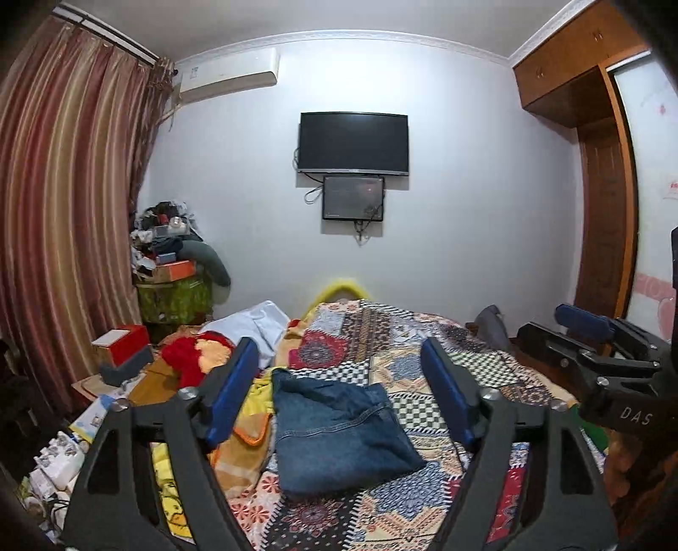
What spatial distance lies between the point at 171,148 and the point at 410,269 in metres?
2.157

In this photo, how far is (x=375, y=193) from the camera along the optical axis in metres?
1.610

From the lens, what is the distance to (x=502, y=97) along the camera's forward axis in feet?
4.726

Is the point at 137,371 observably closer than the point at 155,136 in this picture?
Yes

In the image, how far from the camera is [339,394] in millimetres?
467

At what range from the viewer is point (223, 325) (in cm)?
101.3

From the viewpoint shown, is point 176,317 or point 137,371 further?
point 176,317

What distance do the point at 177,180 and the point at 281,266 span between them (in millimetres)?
1144

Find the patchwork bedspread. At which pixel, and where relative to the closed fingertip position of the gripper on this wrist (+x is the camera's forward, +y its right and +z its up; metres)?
(402, 366), offset (0.535, 0.172, -0.224)

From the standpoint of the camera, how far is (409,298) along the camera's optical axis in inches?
71.44

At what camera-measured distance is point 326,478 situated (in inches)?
12.10

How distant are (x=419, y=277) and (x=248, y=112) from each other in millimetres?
1760

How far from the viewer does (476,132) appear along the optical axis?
5.029 feet

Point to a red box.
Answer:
(123, 343)

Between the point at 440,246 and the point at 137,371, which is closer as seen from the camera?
the point at 137,371

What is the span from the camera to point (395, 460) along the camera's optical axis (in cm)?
32.7

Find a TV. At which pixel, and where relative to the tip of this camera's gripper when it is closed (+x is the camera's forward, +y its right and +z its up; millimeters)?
[354,142], offset (1422, 92, 886)

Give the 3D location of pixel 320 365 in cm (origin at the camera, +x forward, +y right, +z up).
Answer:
(75.4, -5.9, -28.4)

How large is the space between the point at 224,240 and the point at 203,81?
1325 mm

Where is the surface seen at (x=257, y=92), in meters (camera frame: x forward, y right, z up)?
(1.551, -0.626, 1.364)

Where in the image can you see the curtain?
(63, 212)
